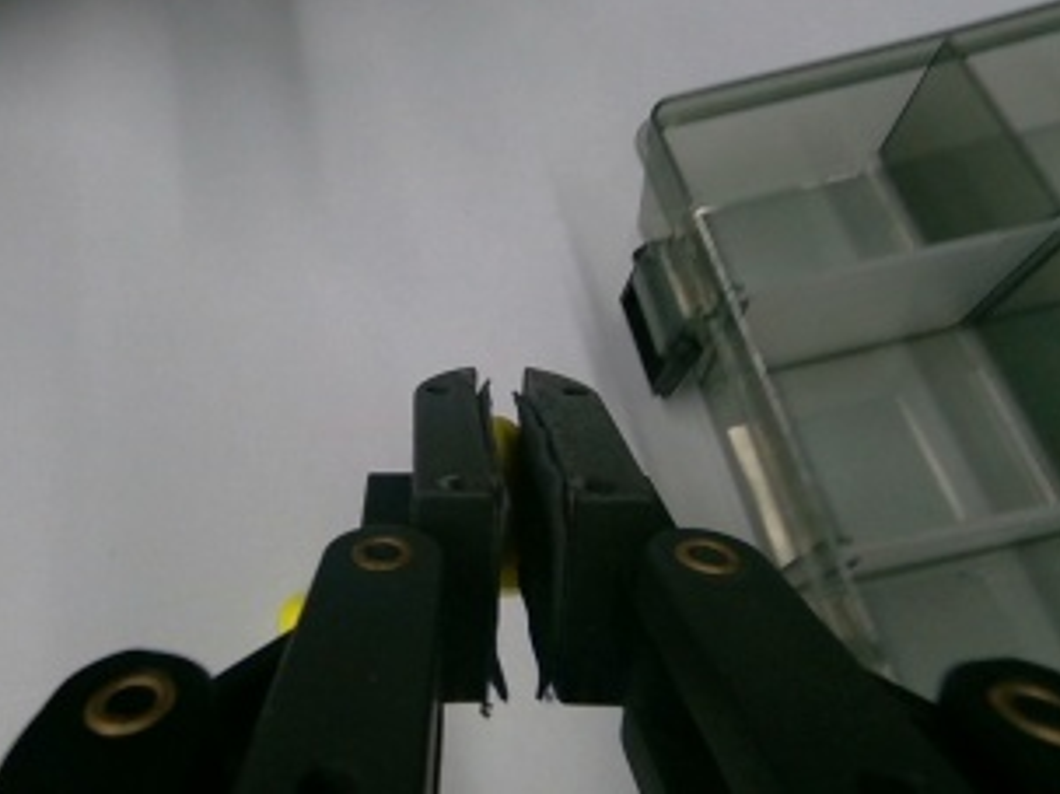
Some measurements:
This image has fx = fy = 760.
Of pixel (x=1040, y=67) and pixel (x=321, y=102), pixel (x=321, y=102) is lower.
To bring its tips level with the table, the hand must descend sixty-eight millimetres.
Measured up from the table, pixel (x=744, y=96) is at forty-one millimetres.
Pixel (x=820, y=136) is twenty-one millimetres above the table.
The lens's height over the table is one hundred seventy-four millimetres.
